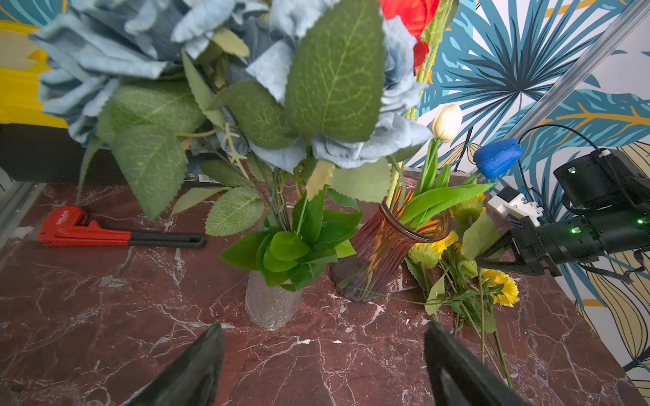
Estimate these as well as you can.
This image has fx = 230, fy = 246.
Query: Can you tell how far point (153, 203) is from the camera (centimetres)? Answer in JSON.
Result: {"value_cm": 12}
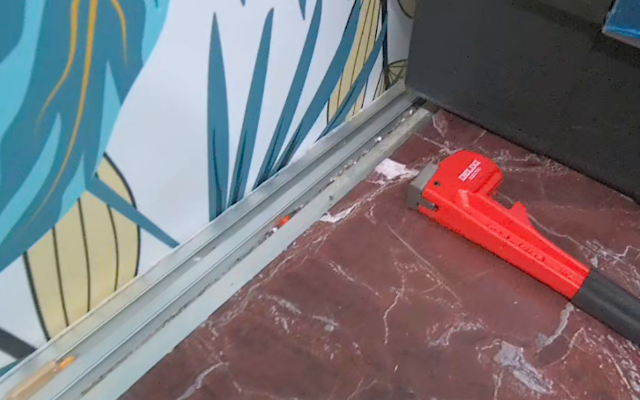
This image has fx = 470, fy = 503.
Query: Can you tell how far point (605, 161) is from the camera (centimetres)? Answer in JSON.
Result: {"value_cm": 32}
